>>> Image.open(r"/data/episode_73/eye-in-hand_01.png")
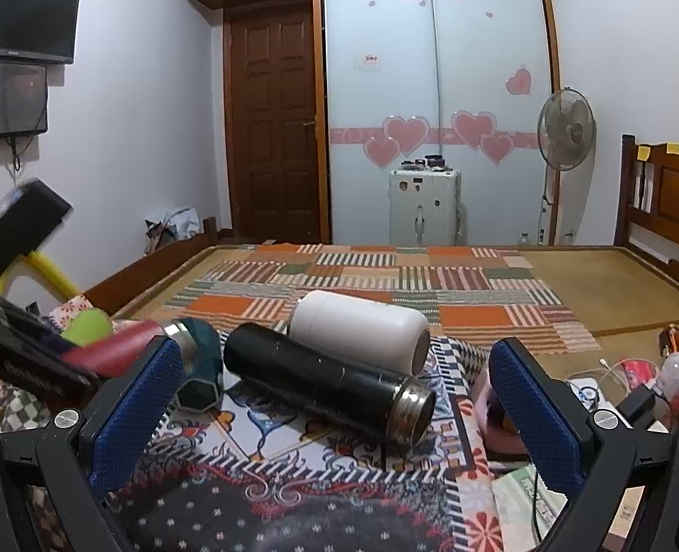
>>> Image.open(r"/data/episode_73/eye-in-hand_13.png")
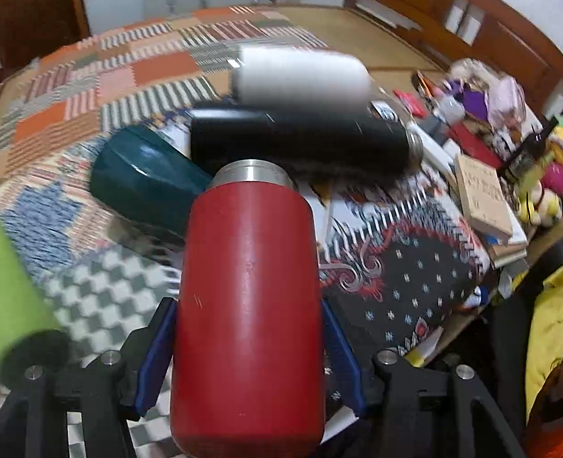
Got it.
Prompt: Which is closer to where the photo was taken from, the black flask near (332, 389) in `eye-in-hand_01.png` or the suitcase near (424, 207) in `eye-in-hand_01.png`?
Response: black flask

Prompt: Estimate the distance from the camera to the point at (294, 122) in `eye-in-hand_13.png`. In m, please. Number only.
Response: 0.20

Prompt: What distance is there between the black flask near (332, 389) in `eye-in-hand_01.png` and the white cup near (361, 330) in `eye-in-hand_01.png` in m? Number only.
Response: 0.07

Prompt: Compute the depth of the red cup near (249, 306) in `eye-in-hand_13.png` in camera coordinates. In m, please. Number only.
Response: 0.09

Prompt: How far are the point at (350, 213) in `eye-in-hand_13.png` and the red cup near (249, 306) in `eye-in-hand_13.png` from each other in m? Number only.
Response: 0.17

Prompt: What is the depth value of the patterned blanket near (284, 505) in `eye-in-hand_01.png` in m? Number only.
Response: 0.22

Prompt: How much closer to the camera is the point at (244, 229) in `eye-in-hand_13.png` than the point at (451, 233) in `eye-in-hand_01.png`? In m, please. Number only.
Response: 1.74

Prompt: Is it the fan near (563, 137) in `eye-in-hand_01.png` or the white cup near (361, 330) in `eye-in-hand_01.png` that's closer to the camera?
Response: white cup

